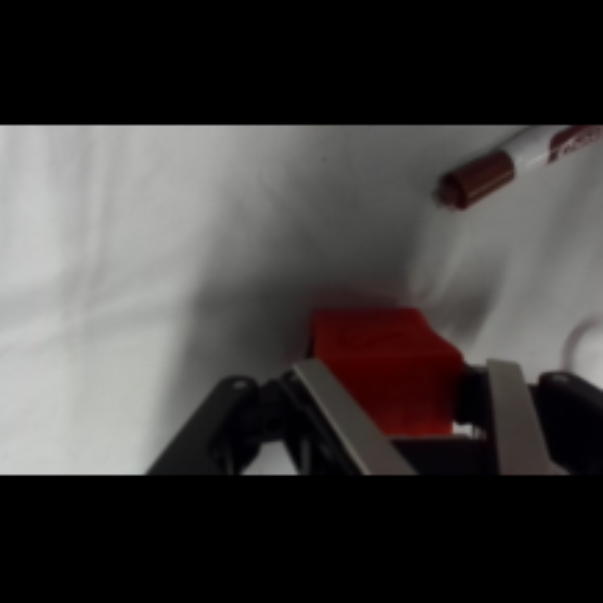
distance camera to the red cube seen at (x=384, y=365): 4.8 in.
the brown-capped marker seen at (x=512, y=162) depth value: 5.8 in.
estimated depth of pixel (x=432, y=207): 6.3 in.
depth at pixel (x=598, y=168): 6.4 in.
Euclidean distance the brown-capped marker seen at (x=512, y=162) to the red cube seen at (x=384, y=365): 4.2 in.
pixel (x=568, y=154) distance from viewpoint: 5.9 in.
